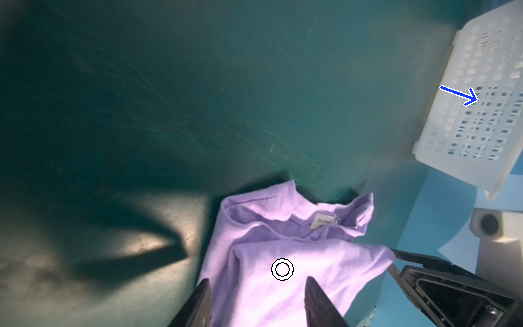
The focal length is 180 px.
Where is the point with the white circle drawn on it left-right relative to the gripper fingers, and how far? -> 0.7 inches right
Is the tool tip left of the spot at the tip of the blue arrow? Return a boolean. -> true
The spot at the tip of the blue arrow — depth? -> 9.7 inches
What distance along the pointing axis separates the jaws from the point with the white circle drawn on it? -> 0.8 inches
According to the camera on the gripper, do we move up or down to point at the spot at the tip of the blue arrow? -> up
